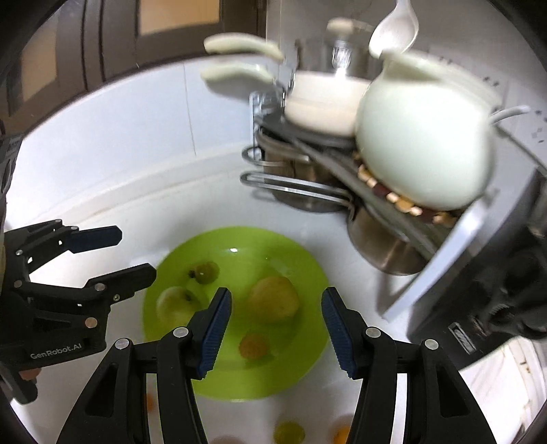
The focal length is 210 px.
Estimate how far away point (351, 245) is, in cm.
30.5
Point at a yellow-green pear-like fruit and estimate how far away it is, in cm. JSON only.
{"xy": [274, 299], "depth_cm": 19.2}
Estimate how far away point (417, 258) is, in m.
0.227
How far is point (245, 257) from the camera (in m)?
0.277
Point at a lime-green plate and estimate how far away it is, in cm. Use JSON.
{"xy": [301, 362], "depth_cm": 17.5}
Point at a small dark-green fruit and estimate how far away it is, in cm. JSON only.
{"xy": [206, 272], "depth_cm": 23.5}
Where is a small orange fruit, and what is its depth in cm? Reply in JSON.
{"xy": [254, 346], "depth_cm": 17.9}
